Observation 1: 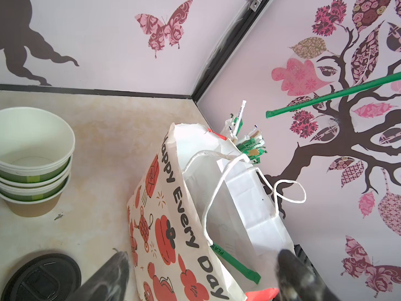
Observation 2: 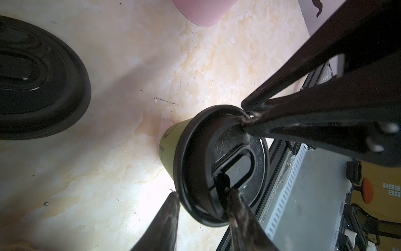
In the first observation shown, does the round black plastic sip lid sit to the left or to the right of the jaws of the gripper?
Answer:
Left
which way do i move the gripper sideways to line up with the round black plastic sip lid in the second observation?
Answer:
Left
